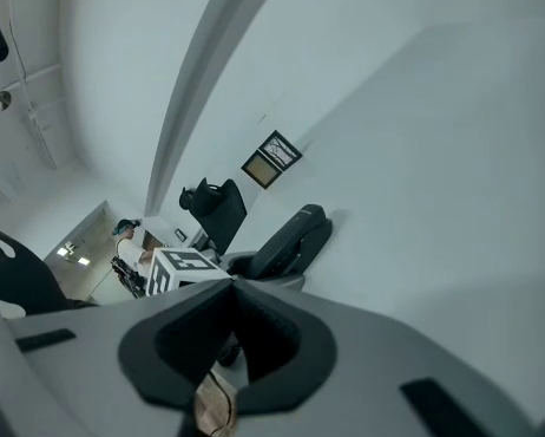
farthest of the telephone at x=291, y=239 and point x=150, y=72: Point x=150, y=72
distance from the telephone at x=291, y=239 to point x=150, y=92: 114.8 cm
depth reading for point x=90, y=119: 99.1 cm
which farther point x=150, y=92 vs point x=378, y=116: Point x=150, y=92
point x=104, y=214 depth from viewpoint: 223.2 cm
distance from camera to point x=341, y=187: 33.8 cm
